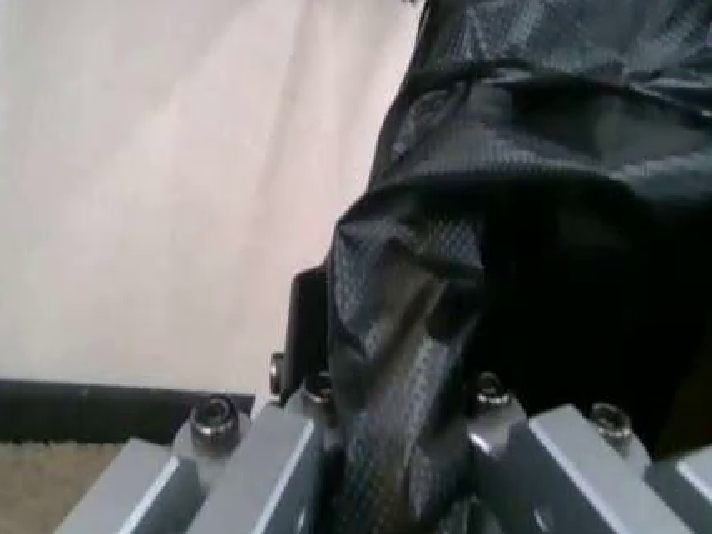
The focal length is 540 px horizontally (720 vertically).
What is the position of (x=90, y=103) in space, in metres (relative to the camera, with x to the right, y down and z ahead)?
(-0.170, -0.078, 0.334)

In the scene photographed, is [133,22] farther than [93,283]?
No

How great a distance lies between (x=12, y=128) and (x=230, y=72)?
5.48 inches

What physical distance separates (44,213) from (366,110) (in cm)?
24.3

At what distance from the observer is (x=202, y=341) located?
483 millimetres

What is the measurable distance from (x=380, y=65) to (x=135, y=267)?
22.3cm

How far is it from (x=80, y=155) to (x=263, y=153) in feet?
0.423

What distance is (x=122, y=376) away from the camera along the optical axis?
467 millimetres

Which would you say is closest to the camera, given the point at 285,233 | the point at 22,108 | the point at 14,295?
the point at 22,108

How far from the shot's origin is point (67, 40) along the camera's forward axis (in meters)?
0.309

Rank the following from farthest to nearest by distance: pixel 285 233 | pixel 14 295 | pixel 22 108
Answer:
pixel 285 233, pixel 14 295, pixel 22 108

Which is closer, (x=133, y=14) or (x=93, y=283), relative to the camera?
(x=133, y=14)

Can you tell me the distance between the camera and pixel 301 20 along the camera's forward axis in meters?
0.367

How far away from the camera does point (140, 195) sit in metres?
0.383

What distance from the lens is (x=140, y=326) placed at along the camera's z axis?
17.52 inches

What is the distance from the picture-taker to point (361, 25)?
0.389 m

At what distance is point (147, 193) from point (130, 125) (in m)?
0.044

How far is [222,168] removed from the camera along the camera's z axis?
40.1 cm

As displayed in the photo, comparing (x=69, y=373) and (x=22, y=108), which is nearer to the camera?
(x=22, y=108)

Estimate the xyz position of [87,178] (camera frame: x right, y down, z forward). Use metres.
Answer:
(-0.184, -0.045, 0.358)

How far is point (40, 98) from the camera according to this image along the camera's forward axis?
31.9 cm

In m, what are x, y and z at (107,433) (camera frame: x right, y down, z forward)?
(-0.229, 0.115, 0.484)
